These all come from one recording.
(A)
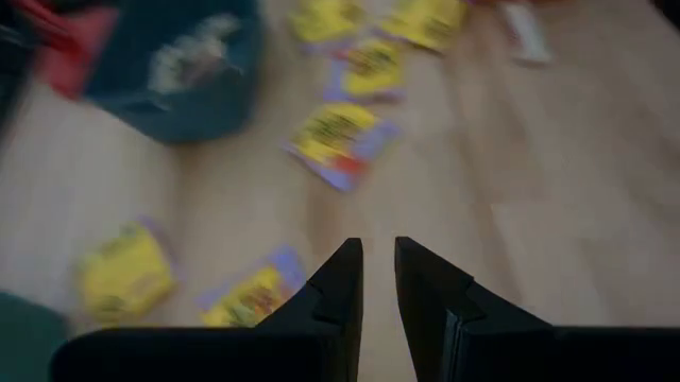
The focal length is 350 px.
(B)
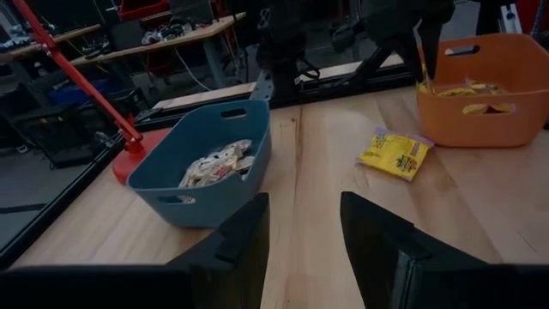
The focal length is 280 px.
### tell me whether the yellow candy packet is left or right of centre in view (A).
Left.

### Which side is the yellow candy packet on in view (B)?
Right.

